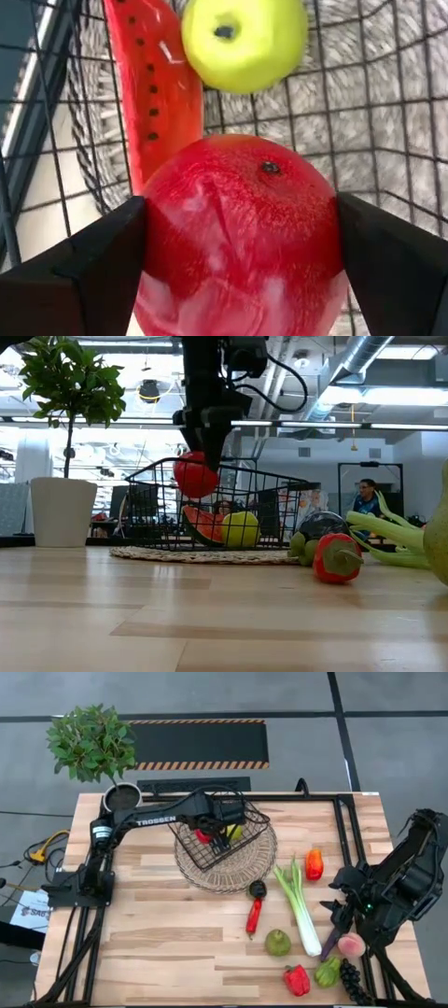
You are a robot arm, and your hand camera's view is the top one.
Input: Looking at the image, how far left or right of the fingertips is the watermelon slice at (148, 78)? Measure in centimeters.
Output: 4.6 cm left.
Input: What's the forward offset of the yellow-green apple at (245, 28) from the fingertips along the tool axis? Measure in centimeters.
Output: 9.1 cm or so.
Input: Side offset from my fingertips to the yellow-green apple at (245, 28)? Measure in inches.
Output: Looks like 0.4 in right.
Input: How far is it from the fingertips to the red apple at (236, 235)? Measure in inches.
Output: Roughly 0.8 in.
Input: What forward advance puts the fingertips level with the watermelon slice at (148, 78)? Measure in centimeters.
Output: I'd say 11.4 cm.
